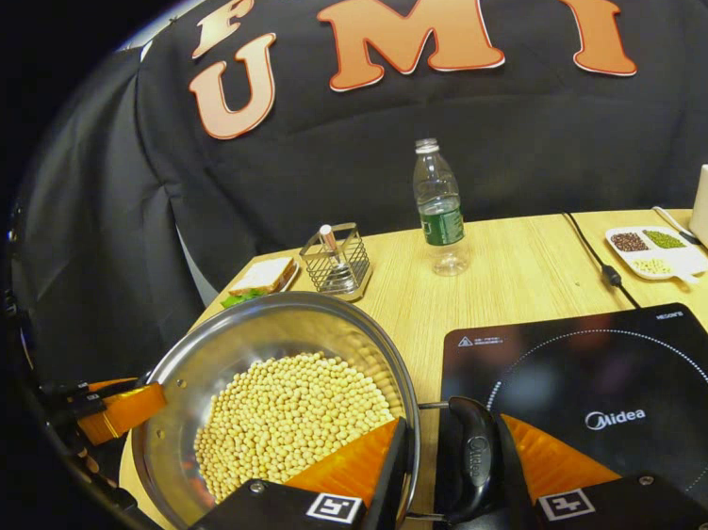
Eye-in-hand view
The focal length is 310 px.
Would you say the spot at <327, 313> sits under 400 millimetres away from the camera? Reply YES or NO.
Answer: YES.
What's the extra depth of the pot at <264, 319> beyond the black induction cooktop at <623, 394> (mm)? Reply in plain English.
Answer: Something like 141 millimetres.
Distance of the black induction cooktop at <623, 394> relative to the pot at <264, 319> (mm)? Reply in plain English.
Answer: Somewhere around 320 millimetres.
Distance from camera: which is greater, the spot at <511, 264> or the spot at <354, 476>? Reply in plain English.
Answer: The farther one is the spot at <511, 264>.
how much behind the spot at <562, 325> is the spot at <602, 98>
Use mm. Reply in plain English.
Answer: 160 millimetres.
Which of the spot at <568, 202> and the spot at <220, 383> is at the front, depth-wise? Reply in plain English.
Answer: The spot at <220, 383> is in front.
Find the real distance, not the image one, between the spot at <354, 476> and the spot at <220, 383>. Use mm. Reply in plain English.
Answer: I get 240 millimetres.
